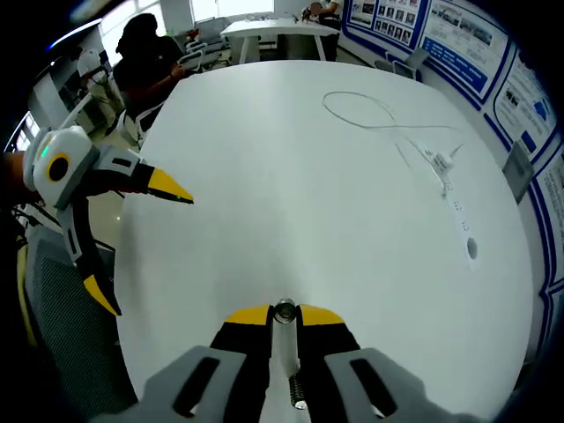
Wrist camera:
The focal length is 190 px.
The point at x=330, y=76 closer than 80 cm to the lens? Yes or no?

yes

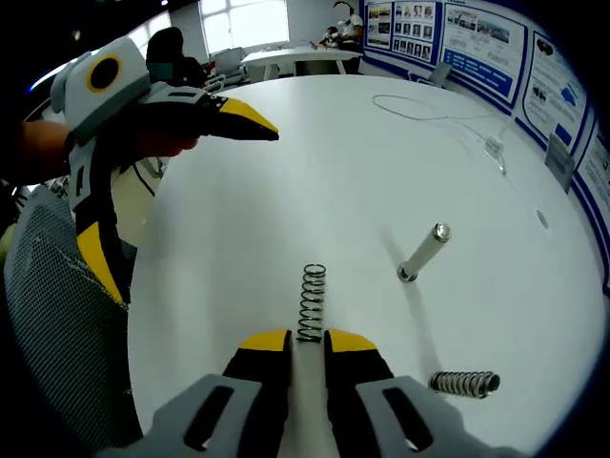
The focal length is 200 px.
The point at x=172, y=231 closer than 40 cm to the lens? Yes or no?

yes

